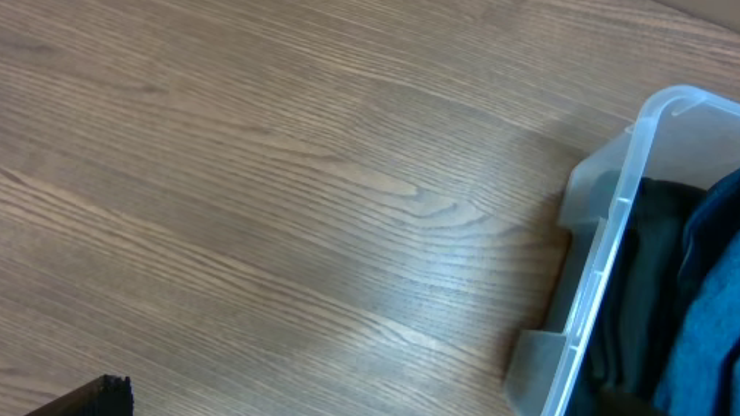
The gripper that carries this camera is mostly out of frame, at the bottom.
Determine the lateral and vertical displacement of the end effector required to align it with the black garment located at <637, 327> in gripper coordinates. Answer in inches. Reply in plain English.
The gripper should go 7.5 inches right and 4.9 inches down.
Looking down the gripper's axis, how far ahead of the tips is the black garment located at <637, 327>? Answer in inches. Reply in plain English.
7.5 inches along the approach axis.
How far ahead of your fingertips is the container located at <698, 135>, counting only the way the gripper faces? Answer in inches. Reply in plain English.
About 10.8 inches, forward only.
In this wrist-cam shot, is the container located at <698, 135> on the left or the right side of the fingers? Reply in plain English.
Right, that's it.
